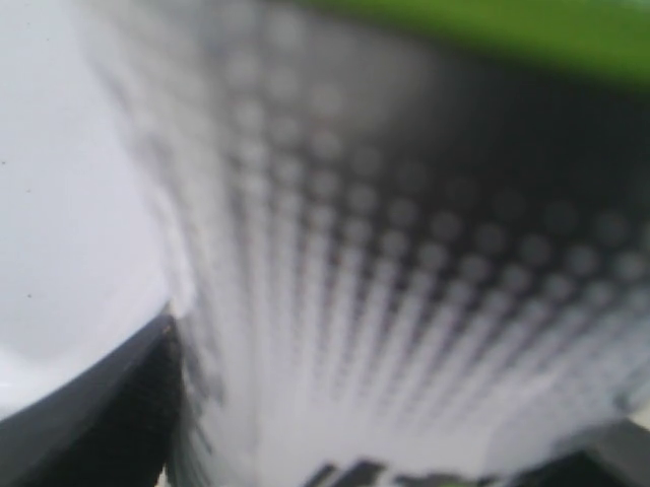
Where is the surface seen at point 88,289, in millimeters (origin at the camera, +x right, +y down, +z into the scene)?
(-77, 23, 166)

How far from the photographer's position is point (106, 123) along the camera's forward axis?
0.193 meters

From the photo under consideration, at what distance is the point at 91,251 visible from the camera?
0.172 m

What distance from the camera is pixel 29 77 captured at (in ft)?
0.663

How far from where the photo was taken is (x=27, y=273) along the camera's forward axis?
16.8cm

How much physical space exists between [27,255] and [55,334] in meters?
0.031

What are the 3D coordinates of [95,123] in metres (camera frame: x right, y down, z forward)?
(-0.087, -0.038, 0.193)

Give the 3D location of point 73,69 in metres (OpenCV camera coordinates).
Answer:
(-0.100, -0.061, 0.203)

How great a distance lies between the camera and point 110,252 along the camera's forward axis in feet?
0.562

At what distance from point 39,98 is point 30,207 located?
0.048 meters

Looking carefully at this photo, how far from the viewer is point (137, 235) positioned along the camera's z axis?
0.571 feet

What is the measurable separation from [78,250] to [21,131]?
0.057 m

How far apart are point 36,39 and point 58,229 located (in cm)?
9.1

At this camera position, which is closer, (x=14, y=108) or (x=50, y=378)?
(x=50, y=378)

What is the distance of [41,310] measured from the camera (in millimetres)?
162

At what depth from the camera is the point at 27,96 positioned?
0.198 meters

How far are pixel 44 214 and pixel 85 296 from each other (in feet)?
0.118

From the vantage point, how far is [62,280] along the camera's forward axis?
167 mm

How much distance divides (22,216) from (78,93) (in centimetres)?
5.4
